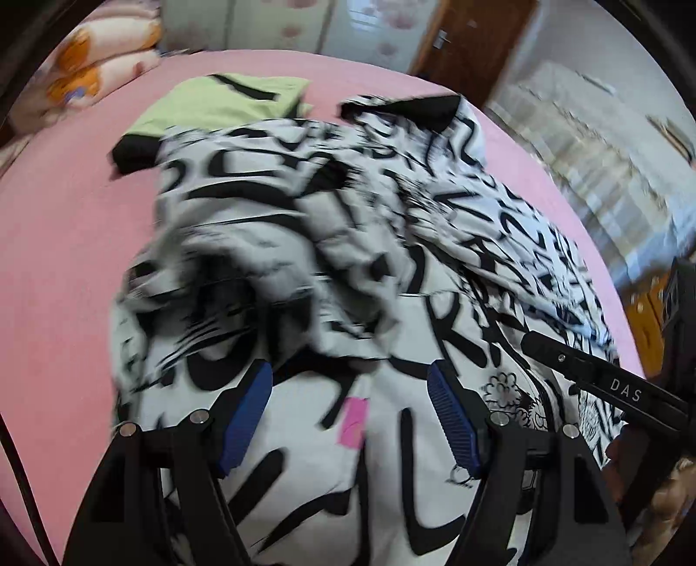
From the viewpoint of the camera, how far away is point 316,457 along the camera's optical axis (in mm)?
136

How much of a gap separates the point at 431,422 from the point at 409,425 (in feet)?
0.053

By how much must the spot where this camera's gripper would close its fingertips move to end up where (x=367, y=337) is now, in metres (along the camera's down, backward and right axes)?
(-0.006, -0.046, 0.014)

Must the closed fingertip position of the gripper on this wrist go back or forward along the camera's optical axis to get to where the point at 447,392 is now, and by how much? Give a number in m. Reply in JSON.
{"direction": "back", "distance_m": 0.046}

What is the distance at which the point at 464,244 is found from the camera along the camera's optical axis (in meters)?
0.277

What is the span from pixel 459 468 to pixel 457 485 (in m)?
0.013

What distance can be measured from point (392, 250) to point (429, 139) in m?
0.290

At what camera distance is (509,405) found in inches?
6.54

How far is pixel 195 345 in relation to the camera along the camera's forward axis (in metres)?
0.153

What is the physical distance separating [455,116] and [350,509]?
1.875 ft

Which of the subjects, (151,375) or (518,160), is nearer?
(151,375)

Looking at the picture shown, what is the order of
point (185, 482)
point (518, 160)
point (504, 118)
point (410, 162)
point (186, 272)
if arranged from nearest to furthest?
point (185, 482) → point (186, 272) → point (410, 162) → point (518, 160) → point (504, 118)

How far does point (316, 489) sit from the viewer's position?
12.5 cm

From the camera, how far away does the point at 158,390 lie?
0.132m

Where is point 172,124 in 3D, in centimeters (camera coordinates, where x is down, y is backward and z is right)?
(-23.5, -25.3, -24.2)

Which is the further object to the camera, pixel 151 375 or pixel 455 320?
pixel 455 320

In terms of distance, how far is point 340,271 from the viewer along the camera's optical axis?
167 mm

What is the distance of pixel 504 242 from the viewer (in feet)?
0.998

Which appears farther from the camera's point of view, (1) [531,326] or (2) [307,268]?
(1) [531,326]

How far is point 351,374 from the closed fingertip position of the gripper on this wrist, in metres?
0.050

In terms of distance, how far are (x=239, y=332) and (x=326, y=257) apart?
3.00 inches

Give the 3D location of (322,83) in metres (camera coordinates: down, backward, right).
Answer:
(-0.577, -0.558, -0.067)

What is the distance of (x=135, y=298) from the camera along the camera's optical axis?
0.137 m

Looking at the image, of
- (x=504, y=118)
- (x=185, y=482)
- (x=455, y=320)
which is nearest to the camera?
(x=185, y=482)

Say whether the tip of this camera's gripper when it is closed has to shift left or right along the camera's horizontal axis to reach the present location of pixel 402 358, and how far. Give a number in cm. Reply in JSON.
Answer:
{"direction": "right", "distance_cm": 4.1}

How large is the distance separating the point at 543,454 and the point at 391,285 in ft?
0.456

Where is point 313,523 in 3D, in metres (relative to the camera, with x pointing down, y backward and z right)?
(0.131, -0.111, -0.019)
